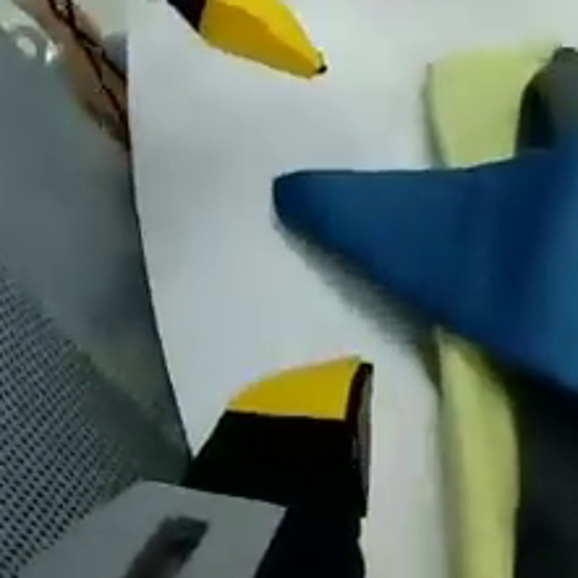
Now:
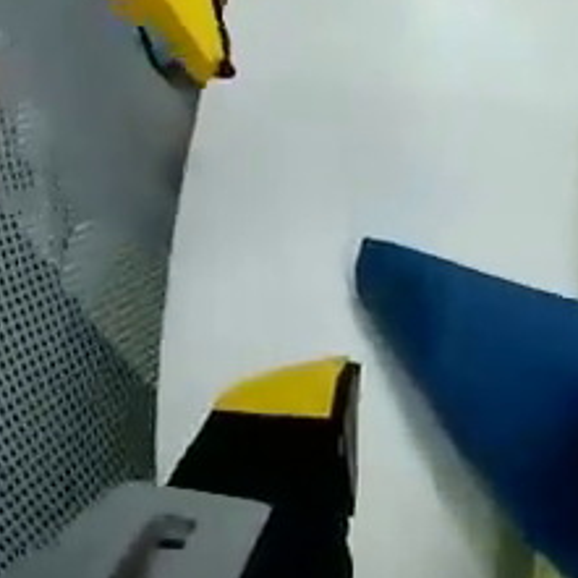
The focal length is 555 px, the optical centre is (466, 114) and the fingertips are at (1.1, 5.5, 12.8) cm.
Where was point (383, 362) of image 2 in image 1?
[305, 254]
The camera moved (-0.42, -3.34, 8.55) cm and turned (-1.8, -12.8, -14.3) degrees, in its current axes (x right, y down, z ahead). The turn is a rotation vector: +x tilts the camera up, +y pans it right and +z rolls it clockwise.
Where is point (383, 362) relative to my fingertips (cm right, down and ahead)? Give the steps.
In image 1: (305, 254)
Lens distortion: too large to triangulate
Depth ~ 16.0 cm
Right of the camera ~ -2.6 cm
Down from the camera ~ 7.8 cm
From the fingertips = (right, down, depth) - fingertips = (-2.6, 7.8, 16.0) - (1.1, 5.5, 12.8) = (-3.7, 2.3, 3.2) cm
Between the fingers? no
